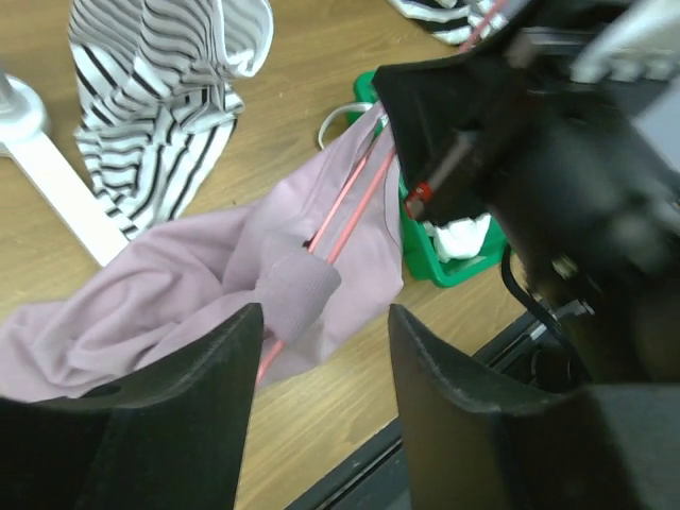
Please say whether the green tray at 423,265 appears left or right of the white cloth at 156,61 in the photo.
right
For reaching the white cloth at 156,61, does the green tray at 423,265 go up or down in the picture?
up
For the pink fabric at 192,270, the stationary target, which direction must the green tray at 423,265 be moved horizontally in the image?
left
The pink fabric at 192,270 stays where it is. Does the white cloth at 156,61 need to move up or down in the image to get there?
down
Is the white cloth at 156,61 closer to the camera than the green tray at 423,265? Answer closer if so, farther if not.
closer
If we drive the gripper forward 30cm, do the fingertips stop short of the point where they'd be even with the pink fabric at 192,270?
Nope.
